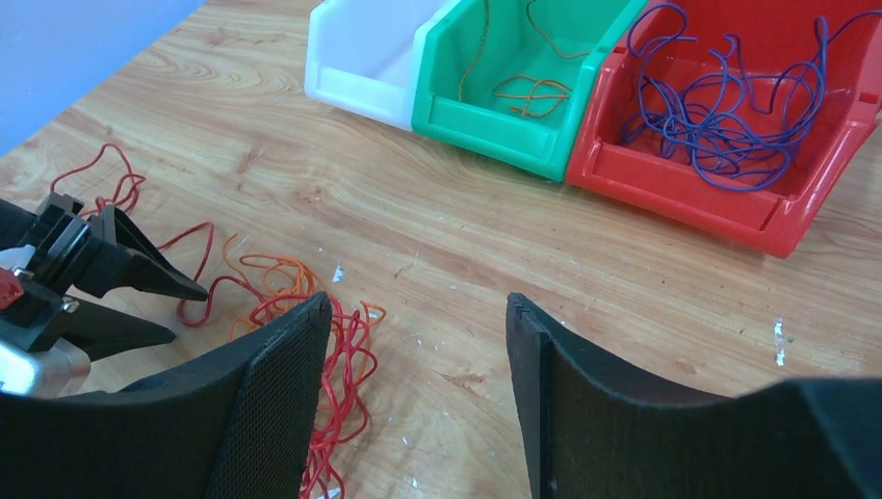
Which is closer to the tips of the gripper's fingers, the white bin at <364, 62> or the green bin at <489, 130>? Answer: The green bin.
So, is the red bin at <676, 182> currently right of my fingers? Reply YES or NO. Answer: YES.
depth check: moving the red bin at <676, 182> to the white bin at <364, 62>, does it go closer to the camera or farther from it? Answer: Farther.
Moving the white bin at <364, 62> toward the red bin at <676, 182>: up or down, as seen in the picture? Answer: Down.
